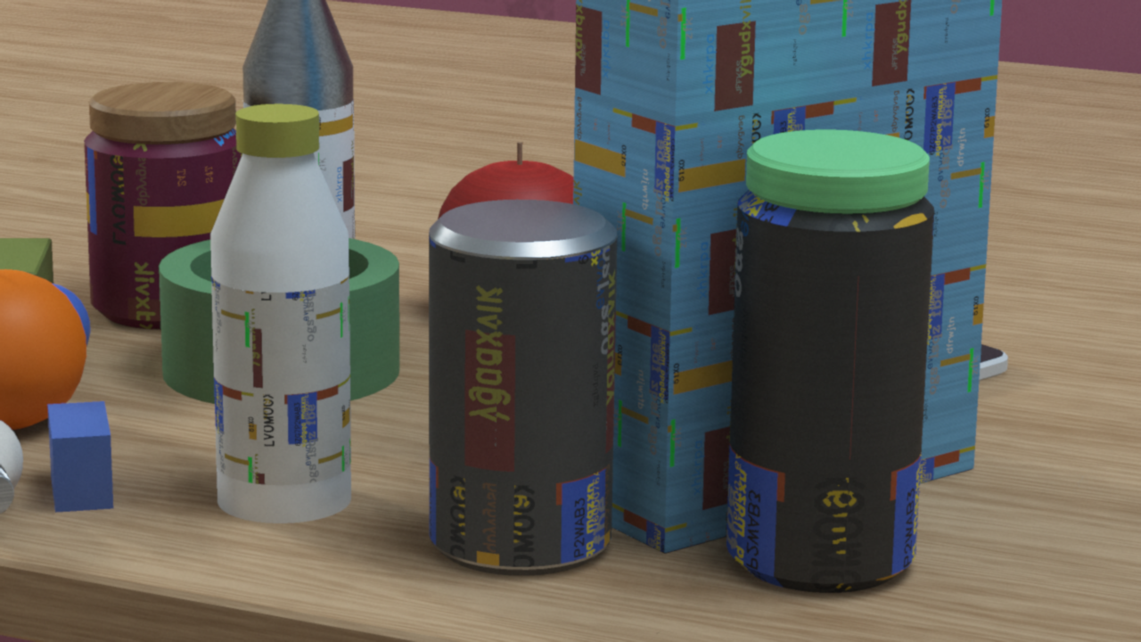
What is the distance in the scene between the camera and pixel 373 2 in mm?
2005

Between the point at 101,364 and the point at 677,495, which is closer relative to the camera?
the point at 677,495

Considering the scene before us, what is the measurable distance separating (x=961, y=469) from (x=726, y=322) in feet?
0.483

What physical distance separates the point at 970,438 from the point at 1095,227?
1.280ft

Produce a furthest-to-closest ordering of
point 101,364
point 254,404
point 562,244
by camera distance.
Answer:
point 101,364 > point 254,404 > point 562,244

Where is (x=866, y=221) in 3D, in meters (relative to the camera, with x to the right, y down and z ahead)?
(0.099, -0.033, 0.912)

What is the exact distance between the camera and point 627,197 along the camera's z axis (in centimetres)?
96.8

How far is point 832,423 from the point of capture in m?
0.929

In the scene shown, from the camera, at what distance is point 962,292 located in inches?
41.19

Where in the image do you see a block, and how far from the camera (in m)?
(80, 456), 1.014 m

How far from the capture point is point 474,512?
958 mm

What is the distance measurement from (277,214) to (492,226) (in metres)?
0.084

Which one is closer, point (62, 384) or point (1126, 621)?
point (1126, 621)

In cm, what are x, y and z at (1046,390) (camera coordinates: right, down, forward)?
(20.4, 3.0, 117.2)

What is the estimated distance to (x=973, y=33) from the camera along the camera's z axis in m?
1.016

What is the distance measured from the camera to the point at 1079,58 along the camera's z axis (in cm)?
181.7

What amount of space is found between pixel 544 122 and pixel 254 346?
0.674 m

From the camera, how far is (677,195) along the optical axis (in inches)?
37.31
